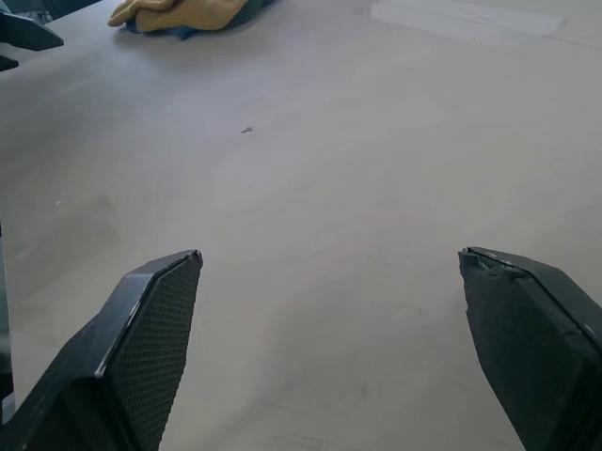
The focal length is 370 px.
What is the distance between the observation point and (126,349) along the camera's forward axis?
60 millimetres

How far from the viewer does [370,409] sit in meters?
0.116

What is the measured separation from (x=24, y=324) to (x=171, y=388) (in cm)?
16.7

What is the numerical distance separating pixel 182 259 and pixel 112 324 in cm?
2.9

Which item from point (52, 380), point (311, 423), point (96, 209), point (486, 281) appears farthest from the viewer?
point (96, 209)

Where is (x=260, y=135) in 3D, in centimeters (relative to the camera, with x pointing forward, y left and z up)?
(25.2, 2.4, 6.1)

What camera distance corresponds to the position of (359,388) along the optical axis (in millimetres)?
123

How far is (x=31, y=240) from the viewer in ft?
0.782

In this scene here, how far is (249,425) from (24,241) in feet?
0.673

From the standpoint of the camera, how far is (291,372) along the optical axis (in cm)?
13.3

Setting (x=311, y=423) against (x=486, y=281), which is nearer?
(x=486, y=281)

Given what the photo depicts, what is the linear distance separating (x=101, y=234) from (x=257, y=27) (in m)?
0.282

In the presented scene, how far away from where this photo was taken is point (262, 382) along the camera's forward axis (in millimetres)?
132

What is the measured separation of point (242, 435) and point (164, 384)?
0.062m

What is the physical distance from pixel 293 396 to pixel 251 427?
0.056 ft

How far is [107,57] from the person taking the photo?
1.465 feet

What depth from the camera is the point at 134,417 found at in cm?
6.1

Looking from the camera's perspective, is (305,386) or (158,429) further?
(305,386)

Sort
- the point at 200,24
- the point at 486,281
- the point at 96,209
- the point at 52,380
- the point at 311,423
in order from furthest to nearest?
the point at 200,24, the point at 96,209, the point at 311,423, the point at 486,281, the point at 52,380

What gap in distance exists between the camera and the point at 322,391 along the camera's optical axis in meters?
0.127

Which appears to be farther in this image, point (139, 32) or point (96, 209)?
point (139, 32)

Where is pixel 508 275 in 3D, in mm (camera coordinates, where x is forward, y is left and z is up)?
(76, -44, -10)

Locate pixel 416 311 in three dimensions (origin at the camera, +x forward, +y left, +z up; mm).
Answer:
(134, -43, -31)
